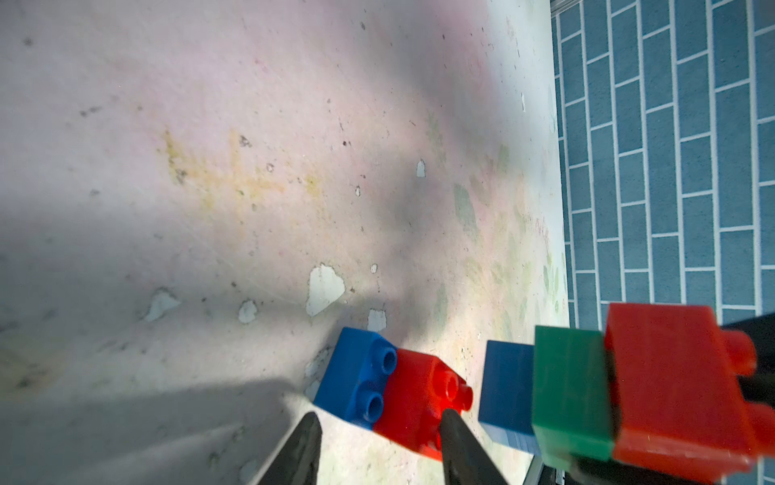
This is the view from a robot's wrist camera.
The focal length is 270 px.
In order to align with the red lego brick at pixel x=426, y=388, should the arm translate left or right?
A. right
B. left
A
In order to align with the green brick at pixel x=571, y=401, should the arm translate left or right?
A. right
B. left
A
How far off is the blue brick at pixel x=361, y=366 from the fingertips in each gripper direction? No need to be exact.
left 1 cm; up 1 cm; forward 1 cm
